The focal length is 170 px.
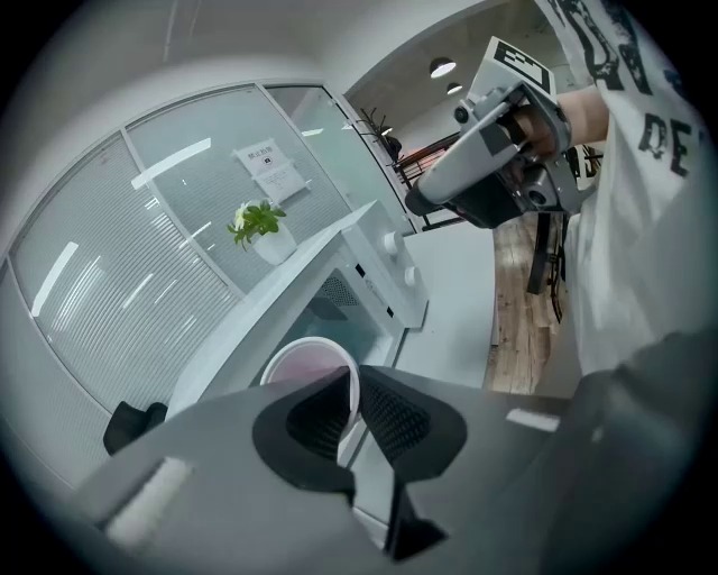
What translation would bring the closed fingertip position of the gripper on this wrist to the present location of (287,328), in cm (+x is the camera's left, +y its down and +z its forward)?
(8.1, -0.6, 6.2)

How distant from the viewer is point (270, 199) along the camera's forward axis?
3.206ft

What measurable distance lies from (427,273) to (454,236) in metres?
0.186

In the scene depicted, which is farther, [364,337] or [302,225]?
[302,225]

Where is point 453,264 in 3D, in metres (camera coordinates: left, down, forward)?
(-0.266, -0.055, 0.419)

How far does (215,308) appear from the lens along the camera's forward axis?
0.746 m

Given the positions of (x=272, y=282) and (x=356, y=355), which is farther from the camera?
(x=356, y=355)

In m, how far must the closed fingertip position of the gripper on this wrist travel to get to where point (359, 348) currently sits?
0.242

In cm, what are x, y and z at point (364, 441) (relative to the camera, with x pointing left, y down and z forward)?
(-1.5, 26.8, 22.7)

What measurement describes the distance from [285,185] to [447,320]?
126.1cm

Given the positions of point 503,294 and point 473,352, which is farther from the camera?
point 503,294

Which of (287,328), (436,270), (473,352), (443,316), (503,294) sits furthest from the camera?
(503,294)

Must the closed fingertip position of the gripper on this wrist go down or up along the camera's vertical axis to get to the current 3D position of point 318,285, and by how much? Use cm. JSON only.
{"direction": "up", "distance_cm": 5.2}

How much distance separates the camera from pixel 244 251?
86.5 cm

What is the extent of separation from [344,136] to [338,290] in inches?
85.77

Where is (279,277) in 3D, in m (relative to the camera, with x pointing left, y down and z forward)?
(0.109, -0.010, 0.233)

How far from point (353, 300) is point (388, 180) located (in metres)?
2.236

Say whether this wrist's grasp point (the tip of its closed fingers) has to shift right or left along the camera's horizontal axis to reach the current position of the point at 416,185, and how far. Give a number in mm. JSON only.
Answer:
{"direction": "right", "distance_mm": 34}

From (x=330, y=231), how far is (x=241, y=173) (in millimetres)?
1080

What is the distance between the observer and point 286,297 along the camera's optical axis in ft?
0.570

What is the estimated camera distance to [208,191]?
71.4 centimetres

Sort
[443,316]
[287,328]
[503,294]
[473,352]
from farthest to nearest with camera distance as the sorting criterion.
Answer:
[503,294]
[443,316]
[473,352]
[287,328]

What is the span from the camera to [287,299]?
6.86 inches

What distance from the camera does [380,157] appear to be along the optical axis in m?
1.835

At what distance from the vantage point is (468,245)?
436 millimetres

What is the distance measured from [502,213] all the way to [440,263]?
33.5 cm

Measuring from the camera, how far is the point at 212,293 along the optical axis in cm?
74.0
